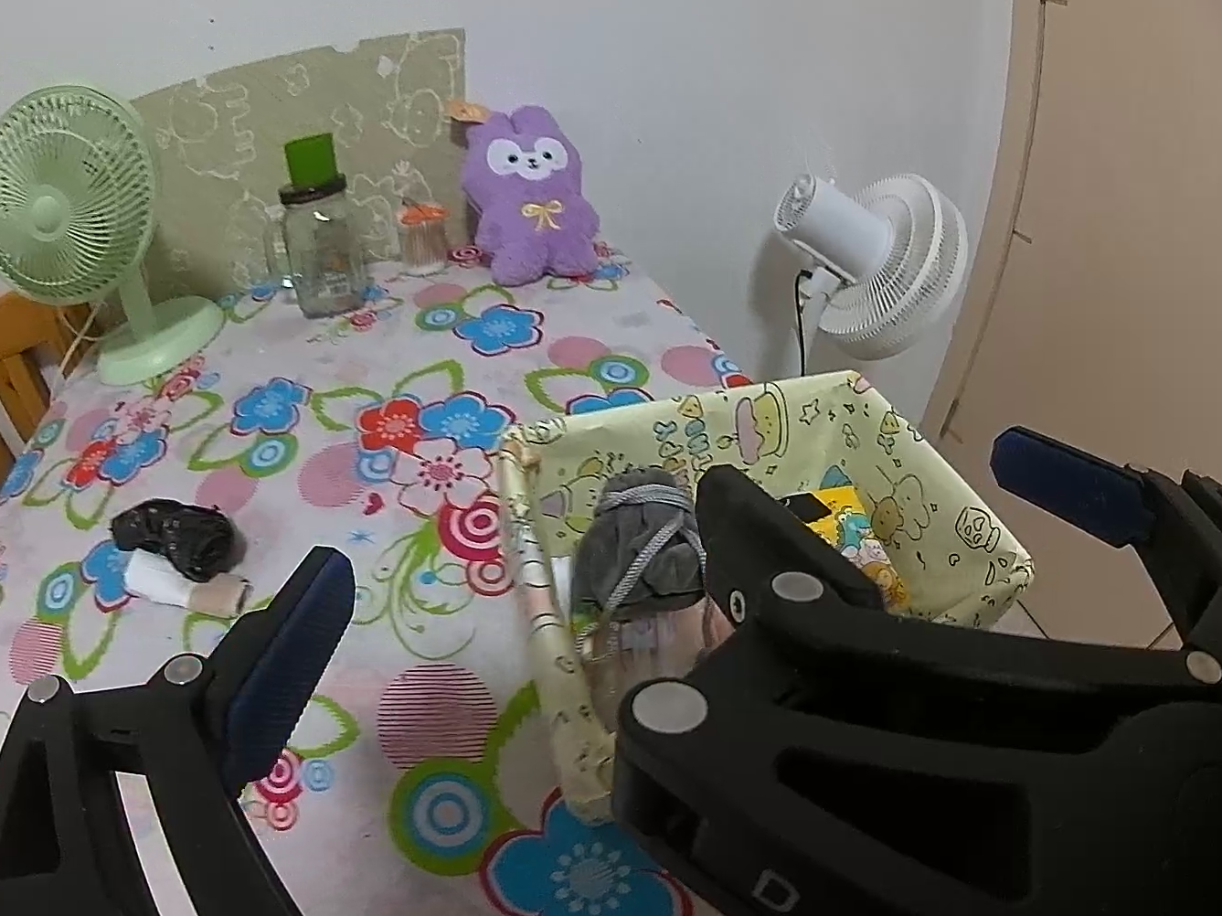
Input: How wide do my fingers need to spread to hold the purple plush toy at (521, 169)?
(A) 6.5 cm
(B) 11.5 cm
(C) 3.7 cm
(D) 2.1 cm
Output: B
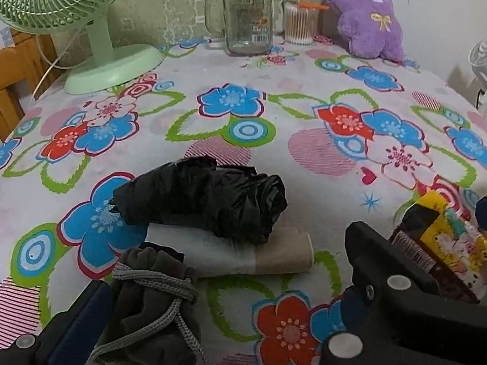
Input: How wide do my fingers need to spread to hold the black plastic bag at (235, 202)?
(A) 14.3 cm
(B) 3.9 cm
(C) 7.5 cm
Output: B
